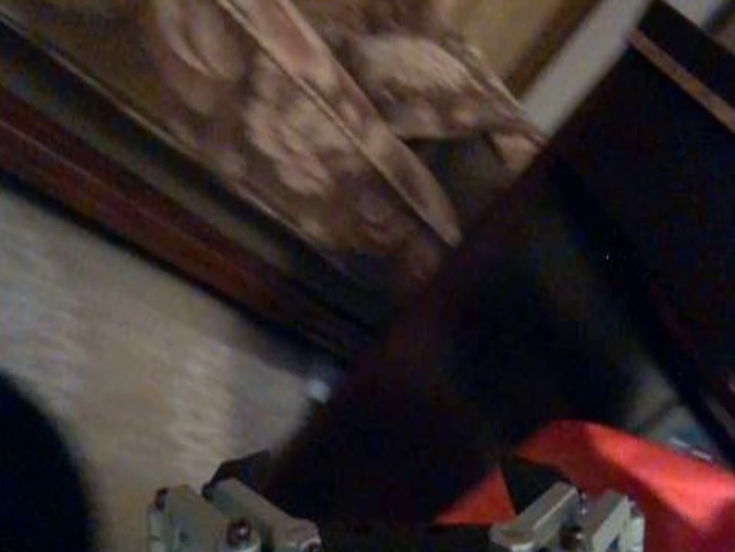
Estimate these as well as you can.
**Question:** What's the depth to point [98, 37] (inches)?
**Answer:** About 24.6 inches.

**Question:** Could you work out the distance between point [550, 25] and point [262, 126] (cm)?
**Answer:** That's roughly 280.3 centimeters.

